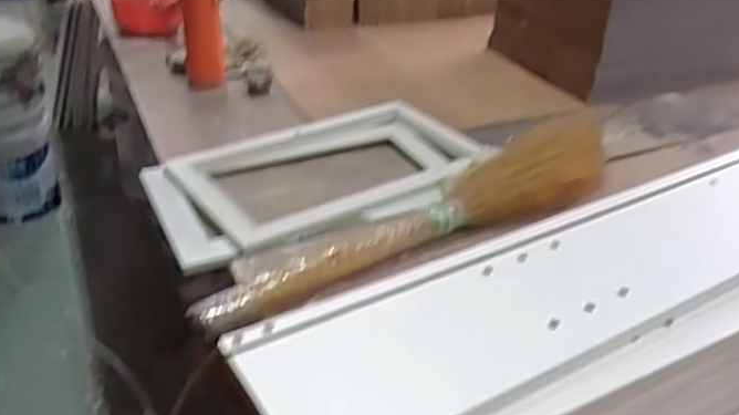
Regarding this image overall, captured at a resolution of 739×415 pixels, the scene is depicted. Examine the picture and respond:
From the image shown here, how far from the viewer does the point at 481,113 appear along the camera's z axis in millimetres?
1242

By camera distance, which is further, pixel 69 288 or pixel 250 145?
pixel 69 288

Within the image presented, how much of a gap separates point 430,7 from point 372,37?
17.5 centimetres

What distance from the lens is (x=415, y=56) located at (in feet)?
5.101

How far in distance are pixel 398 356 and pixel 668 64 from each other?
1.165m

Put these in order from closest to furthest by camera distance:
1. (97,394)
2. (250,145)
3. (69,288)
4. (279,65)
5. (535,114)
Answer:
(250,145) < (535,114) < (279,65) < (97,394) < (69,288)

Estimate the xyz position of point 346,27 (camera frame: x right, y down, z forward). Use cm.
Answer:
(-5.3, -42.4, 163.6)

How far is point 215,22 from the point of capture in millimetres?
1229

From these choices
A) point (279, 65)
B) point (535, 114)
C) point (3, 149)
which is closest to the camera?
point (535, 114)

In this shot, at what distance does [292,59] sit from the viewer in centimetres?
138.8

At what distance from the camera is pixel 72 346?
1782mm

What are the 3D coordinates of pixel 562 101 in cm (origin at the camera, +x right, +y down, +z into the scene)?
(34.7, -19.1, 123.9)

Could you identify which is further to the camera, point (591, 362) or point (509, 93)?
point (509, 93)

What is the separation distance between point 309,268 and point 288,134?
410 millimetres

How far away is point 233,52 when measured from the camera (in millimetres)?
1361

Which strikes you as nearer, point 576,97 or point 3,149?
point 576,97

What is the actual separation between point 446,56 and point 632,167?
1.846 feet

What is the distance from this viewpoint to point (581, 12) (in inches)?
48.99

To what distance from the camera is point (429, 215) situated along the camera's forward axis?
32.67 inches

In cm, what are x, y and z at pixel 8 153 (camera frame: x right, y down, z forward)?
(-107.2, -16.0, 206.8)

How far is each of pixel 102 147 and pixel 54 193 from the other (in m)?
0.394

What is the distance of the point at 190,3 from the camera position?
1206 mm

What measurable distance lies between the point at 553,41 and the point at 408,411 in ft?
3.571
